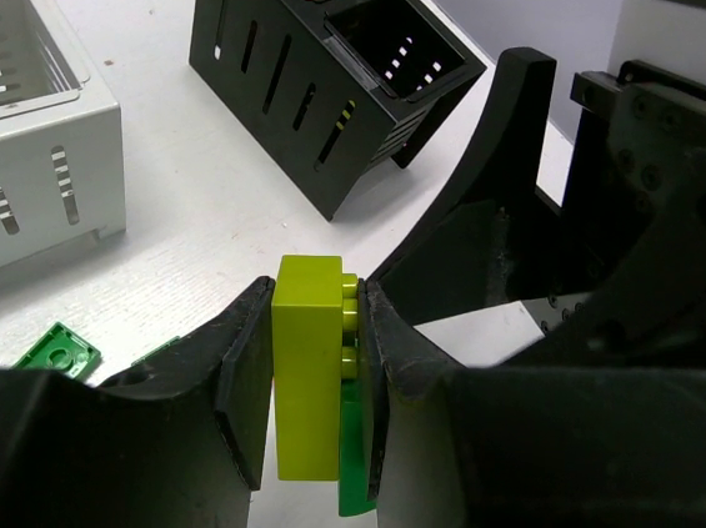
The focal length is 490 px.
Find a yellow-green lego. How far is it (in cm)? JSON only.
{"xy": [313, 287], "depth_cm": 13.6}
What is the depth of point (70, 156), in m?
0.245
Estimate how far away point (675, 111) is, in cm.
11.4
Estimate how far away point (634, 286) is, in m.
0.104
